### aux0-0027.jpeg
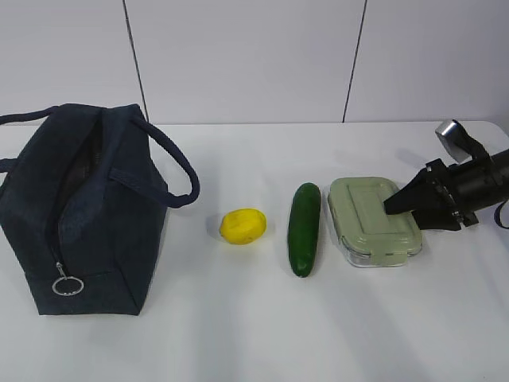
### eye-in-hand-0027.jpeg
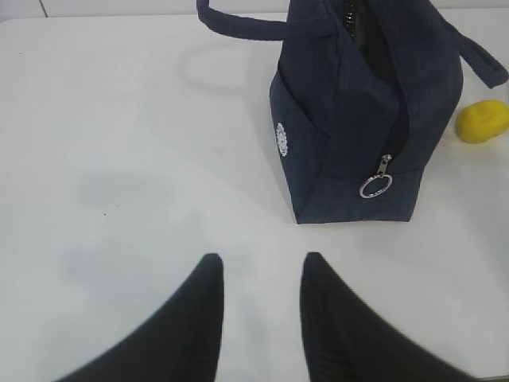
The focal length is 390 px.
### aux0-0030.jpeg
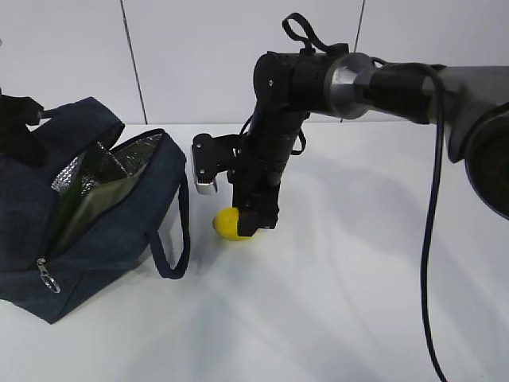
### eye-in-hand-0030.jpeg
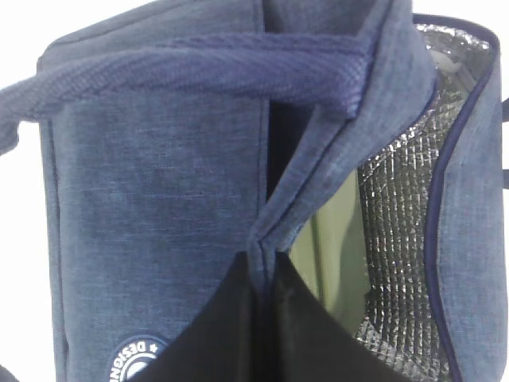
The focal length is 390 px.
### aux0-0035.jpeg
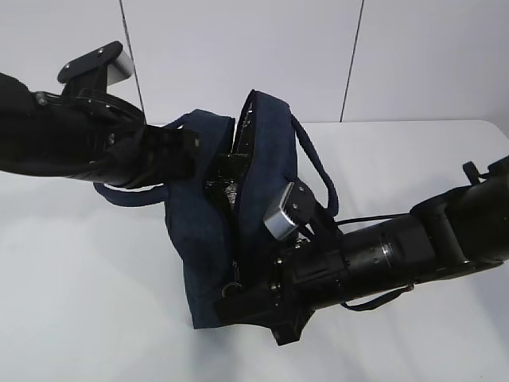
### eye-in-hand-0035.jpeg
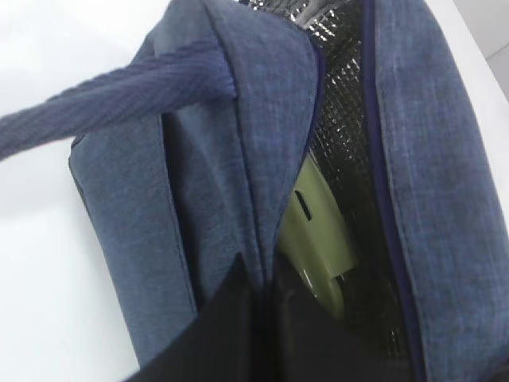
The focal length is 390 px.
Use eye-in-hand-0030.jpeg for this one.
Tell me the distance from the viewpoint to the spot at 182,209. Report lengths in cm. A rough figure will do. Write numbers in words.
Fourteen centimetres.
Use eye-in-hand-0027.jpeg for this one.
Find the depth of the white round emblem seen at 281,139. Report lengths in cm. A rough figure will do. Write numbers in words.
Forty-one centimetres.
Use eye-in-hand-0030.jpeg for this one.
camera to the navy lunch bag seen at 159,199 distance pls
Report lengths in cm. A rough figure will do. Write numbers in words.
Fourteen centimetres.
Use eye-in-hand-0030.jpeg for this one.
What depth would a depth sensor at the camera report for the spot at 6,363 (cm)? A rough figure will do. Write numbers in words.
Twenty-three centimetres.
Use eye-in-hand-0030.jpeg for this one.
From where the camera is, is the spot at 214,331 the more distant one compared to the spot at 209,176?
No.
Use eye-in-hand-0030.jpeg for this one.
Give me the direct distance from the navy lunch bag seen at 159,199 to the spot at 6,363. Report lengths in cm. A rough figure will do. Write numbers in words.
Seventeen centimetres.
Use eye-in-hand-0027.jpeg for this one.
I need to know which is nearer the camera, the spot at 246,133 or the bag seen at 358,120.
The bag seen at 358,120.
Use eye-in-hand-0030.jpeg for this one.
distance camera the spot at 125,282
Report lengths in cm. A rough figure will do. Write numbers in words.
Fourteen centimetres.
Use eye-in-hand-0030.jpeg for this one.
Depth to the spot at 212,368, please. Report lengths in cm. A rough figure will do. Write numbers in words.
Six centimetres.
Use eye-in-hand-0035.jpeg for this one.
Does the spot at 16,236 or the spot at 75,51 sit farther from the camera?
The spot at 75,51.
